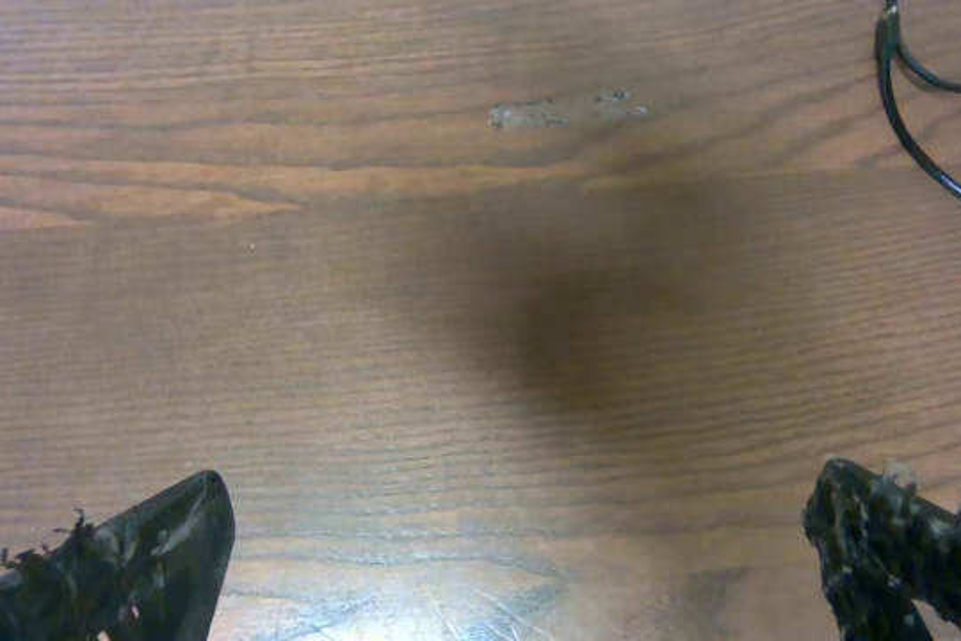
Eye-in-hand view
From the current fingertip position, the small pale scuff at column 563, row 109 is reached by moving 2.8 cm right, 4.5 cm up and 24.8 cm forward.
